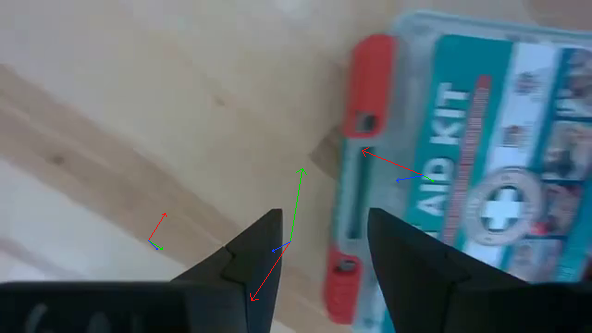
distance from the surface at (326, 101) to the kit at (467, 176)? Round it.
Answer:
0.07 metres
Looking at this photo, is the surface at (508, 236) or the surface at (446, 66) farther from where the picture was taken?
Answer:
the surface at (508, 236)
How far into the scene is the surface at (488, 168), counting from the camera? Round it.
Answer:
0.12 metres
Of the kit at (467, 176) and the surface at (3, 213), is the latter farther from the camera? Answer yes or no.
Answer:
yes
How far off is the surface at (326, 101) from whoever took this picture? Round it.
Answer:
0.15 metres
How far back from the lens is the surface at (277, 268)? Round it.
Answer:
0.09 metres
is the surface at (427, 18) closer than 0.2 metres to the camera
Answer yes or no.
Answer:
yes
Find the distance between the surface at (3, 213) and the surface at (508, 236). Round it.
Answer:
0.23 metres
